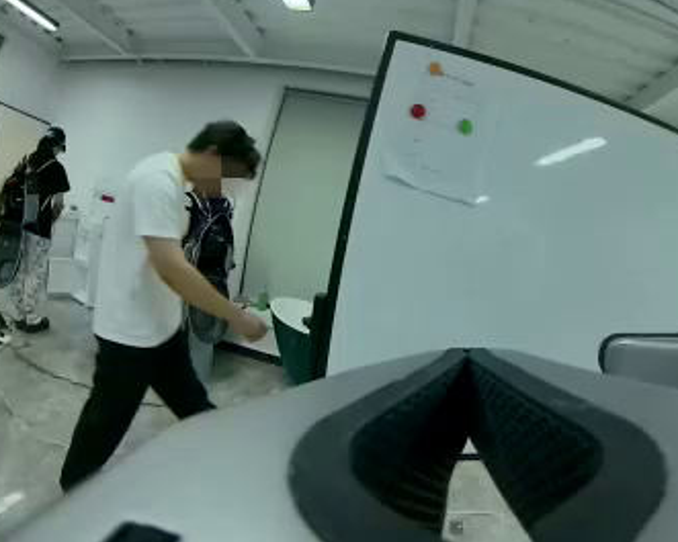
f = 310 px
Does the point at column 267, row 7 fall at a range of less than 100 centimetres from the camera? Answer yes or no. no
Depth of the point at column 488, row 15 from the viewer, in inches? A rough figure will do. 57 inches
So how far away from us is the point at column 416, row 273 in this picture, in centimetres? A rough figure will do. 60 centimetres
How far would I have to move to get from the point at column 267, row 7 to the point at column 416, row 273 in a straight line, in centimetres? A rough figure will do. 278 centimetres
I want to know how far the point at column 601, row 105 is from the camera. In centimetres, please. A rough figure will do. 48 centimetres
